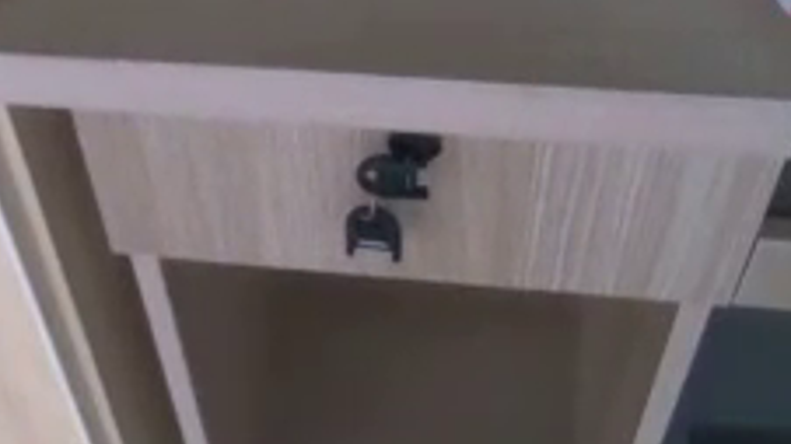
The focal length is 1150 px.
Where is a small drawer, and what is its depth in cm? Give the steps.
Pixel: (621, 222)
Opposite edges: (95, 186), (755, 230)
Apparent size = sqrt((755 - 95)**2 + (230 - 186)**2) = 661 px
Physical size ~ 28.7 cm
Distance from the camera = focal length * physical size / apparent size = 1150 * 28.7 / 661 = 49.9 cm
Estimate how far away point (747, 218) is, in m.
0.48
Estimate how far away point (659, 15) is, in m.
0.44
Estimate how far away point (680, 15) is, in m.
0.44
